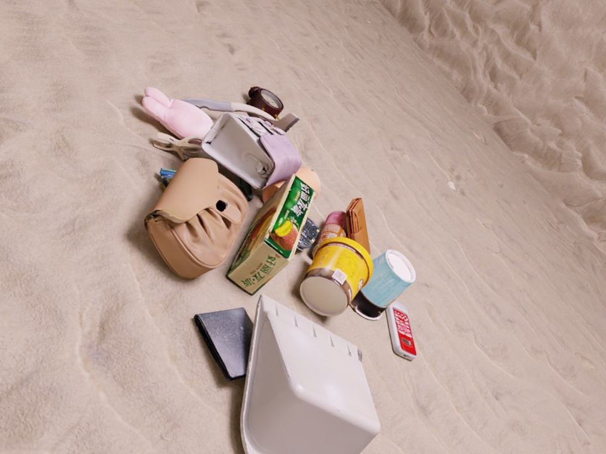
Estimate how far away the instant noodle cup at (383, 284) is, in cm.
116.4
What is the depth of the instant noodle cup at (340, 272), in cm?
108.3
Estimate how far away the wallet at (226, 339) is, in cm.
88.3
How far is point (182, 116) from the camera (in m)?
1.13
